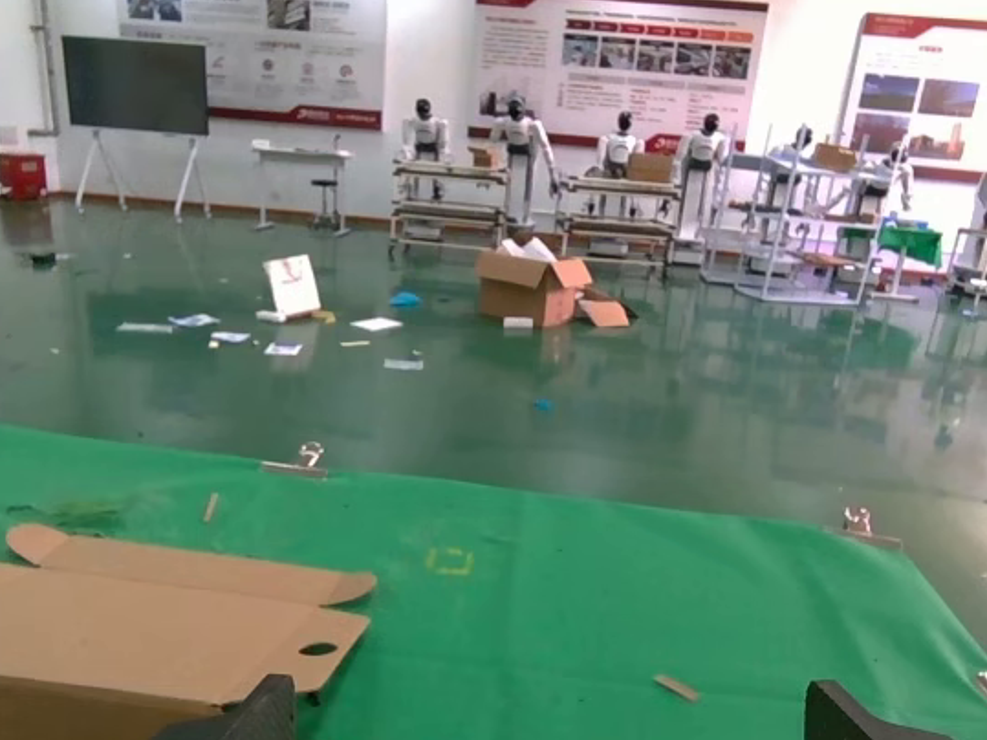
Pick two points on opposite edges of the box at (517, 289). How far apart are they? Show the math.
Real size ≈ 52.8 cm
Edge pixels: (480, 286), (575, 294)
Size in pixels = √((575 - 480)² + (294 - 286)²) = 95 px
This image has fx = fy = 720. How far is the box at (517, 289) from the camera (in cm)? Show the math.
Distance = focal length · real size / size in pixels = 720 · 52.8 / 95 = 400.2 cm
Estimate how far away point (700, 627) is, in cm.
56.3
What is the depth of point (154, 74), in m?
5.285
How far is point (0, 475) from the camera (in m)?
0.706
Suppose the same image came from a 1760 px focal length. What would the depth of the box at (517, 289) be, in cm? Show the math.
Distance = focal length · real size / size in pixels = 1760 · 52.8 / 95 = 978.2 cm
